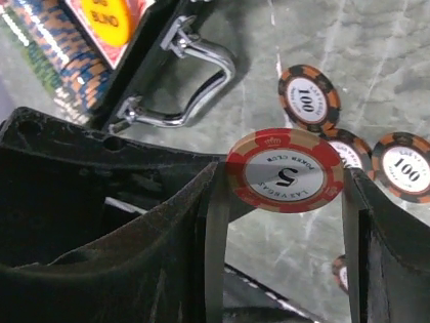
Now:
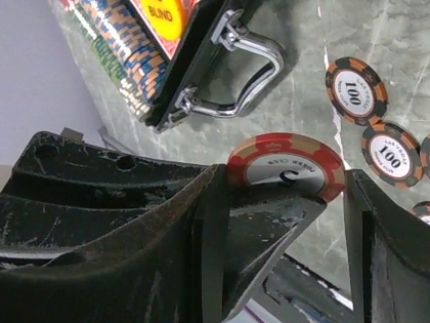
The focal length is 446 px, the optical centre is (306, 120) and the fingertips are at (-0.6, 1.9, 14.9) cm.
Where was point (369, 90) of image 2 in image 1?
[322, 96]
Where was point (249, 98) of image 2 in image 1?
[197, 107]
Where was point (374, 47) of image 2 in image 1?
[327, 55]
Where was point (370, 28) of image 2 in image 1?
[323, 36]
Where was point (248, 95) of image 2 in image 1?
[196, 104]
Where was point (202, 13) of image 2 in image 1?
[152, 18]
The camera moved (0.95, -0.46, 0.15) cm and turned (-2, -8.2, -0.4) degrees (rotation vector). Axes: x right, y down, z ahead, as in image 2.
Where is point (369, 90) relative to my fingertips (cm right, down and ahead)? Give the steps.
In image 1: (322, 96)
Lens distortion: small
Corrected for the turn = (322, 96) rotated by (2, 8.2, 0.4) degrees = (387, 80)
Shift in x = 387 - 369 = 18 px
Pixels from centre = 387 - 306 = 81 px
Depth = (focal length * move right - pixels from centre * move ahead) / shift = (446 * 0.95 - 81 * 0.15) / 18 = (423.7 - 12.15) / 18 = 411.55 / 18 = 22.9 cm
Right of the camera = (x - centre x) * depth / focal length = (369 - 306) * 22.9 / 446 = 3.2 cm
Down from the camera = (y - centre y) * depth / focal length = (90 - 120) * 22.9 / 446 = -1.5 cm
Offset = (right, down, depth) - fingertips = (3.2, -1.5, 22.9) - (-0.6, 1.9, 14.9) = (3.8, -3.4, 8.0) cm
Is that point where the fingertips would close? no
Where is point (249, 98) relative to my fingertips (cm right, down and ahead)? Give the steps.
In image 1: (197, 107)
Lens distortion: small
Corrected for the turn = (197, 107) rotated by (2, 8.2, 0.4) degrees = (263, 91)
Shift in x = 263 - 249 = 14 px
Pixels from centre = 263 - 306 = -43 px
Depth = (focal length * move right - pixels from centre * move ahead) / shift = (446 * 0.95 - (-43) * 0.15) / 14 = (423.7 - (-6.45)) / 14 = 430.15 / 14 = 30.7 cm
Right of the camera = (x - centre x) * depth / focal length = (249 - 306) * 30.7 / 446 = -3.9 cm
Down from the camera = (y - centre y) * depth / focal length = (98 - 120) * 30.7 / 446 = -1.5 cm
Offset = (right, down, depth) - fingertips = (-3.9, -1.5, 30.7) - (-0.6, 1.9, 14.9) = (-3.3, -3.4, 15.8) cm
Is that point where the fingertips would close? no
